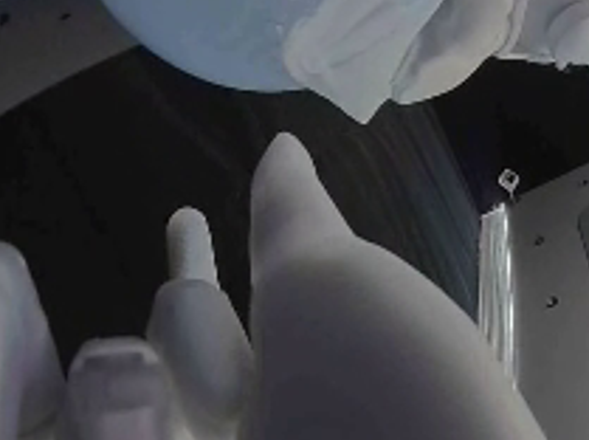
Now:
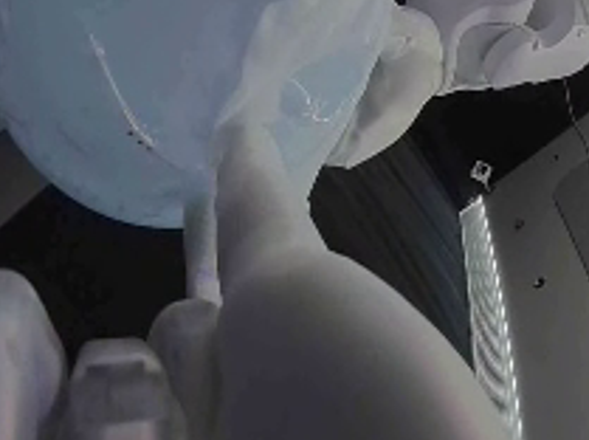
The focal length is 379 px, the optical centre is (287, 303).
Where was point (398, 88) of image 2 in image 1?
[463, 30]
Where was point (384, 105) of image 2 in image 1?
[446, 45]
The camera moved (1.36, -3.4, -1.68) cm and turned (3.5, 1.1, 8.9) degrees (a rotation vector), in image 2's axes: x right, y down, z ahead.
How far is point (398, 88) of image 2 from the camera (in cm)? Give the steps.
In image 1: (463, 30)
Lens distortion: too large to triangulate
Depth ≈ 25.2 cm
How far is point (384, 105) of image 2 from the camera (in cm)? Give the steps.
In image 1: (446, 45)
Lens distortion: too large to triangulate
Depth ≈ 26.0 cm
